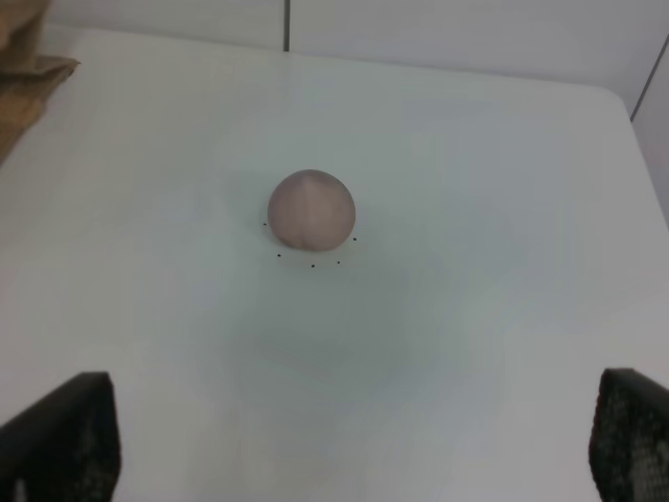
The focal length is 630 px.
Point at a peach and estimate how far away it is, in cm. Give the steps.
Position in the image: (310, 211)
Opposite edges: (269, 204), (355, 217)
Size in the image = √((355 − 269)² + (217 − 204)²) = 87 px
True size ≈ 6.7 cm
Depth = focal length × true size ÷ size in the image = 630 × 6.7 ÷ 87 = 48.5 cm
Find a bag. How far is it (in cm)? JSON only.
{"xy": [26, 69], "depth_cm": 58.9}
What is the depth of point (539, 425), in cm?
42.1
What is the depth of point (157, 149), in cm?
58.3
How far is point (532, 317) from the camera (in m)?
0.480
